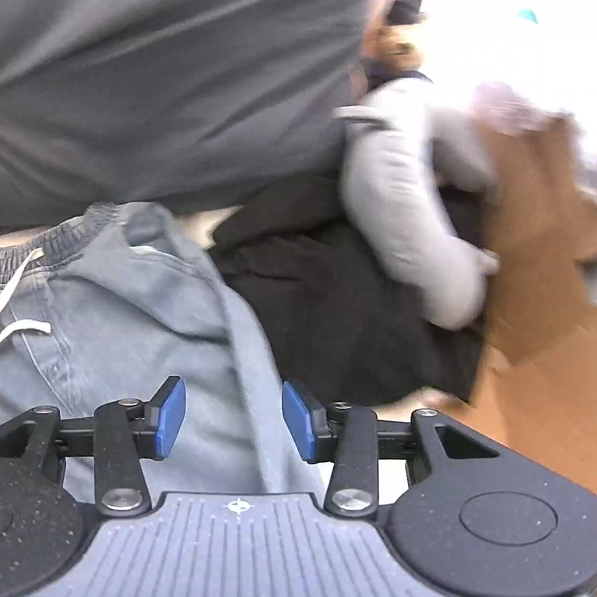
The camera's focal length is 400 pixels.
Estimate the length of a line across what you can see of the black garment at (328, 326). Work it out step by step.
True size ~ 14.3 cm
Opposite edges: (281, 374), (382, 273)
Size in pixels = sqrt((382 - 281)**2 + (374 - 273)**2) = 143 px
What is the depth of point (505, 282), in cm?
45.8
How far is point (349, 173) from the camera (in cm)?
38.0
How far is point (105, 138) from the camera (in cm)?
37.8
